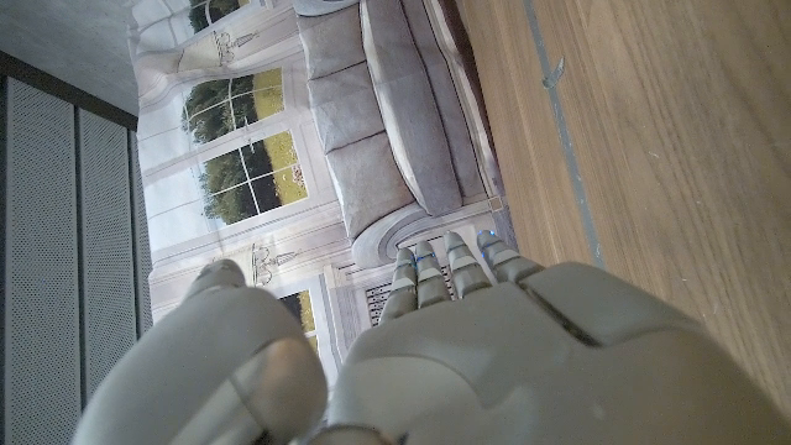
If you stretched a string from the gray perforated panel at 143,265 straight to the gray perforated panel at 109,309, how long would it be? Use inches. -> 8.4
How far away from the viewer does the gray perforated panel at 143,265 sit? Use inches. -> 49.9
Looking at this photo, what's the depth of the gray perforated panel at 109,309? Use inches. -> 43.8
